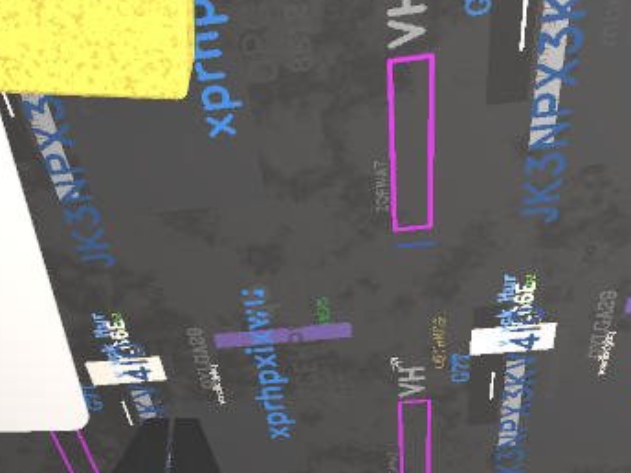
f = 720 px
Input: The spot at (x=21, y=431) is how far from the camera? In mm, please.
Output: 357 mm
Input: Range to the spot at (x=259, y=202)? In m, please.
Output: 0.278 m
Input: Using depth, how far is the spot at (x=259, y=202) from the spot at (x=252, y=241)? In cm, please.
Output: 1.9 cm
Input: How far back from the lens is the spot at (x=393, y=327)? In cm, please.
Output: 32.3 cm
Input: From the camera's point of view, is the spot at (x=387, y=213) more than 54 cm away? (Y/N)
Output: N
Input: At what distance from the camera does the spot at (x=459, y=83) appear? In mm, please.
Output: 252 mm
